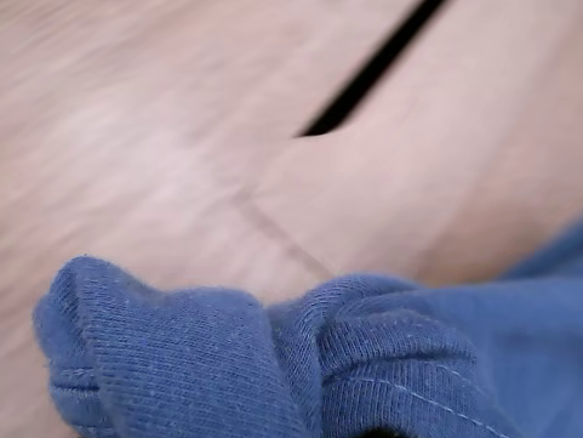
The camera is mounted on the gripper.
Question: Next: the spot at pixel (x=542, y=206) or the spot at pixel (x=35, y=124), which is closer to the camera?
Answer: spot at pixel (x=35, y=124)

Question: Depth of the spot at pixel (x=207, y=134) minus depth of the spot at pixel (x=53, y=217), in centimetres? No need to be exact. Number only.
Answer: 3

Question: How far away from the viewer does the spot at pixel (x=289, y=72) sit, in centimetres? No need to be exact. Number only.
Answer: 21

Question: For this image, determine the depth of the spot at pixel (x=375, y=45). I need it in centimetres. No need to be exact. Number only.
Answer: 23

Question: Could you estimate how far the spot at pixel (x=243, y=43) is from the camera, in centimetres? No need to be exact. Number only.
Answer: 21

